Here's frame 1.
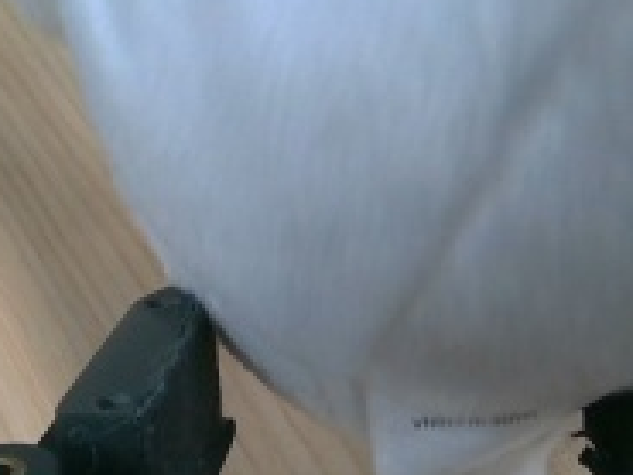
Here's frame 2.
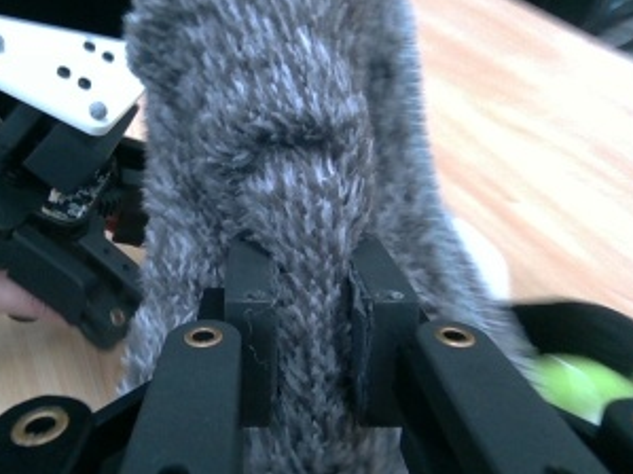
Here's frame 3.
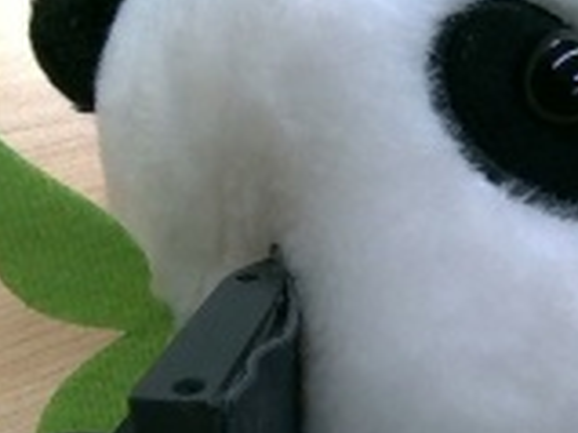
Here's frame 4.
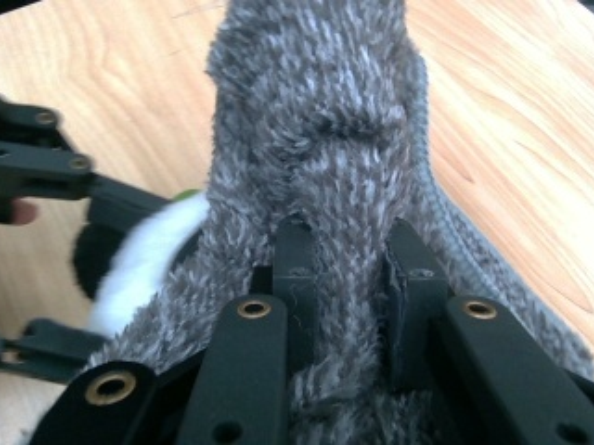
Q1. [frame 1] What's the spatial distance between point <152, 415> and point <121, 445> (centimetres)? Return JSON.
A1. {"result_cm": 0.4}

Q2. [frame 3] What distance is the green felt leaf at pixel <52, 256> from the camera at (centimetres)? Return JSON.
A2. {"result_cm": 13.5}

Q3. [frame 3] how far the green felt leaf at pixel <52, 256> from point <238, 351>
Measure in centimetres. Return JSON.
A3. {"result_cm": 7.0}

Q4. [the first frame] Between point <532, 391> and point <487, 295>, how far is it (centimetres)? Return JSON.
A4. {"result_cm": 1.5}

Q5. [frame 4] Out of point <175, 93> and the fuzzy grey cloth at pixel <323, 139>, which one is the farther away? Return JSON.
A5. {"result": "point <175, 93>"}

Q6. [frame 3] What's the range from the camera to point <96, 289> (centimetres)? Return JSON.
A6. {"result_cm": 13.6}

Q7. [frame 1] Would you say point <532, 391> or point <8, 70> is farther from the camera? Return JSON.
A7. {"result": "point <8, 70>"}

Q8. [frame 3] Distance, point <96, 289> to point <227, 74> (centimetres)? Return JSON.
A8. {"result_cm": 5.9}

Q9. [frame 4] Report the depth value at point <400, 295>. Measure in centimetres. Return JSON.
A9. {"result_cm": 7.8}

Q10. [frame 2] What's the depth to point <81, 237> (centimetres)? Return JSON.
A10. {"result_cm": 17.3}

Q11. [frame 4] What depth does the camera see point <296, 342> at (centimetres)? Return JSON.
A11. {"result_cm": 7.8}

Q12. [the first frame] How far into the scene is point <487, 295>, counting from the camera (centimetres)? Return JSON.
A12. {"result_cm": 6.9}

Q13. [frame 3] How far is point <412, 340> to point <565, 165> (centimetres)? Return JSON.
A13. {"result_cm": 2.2}

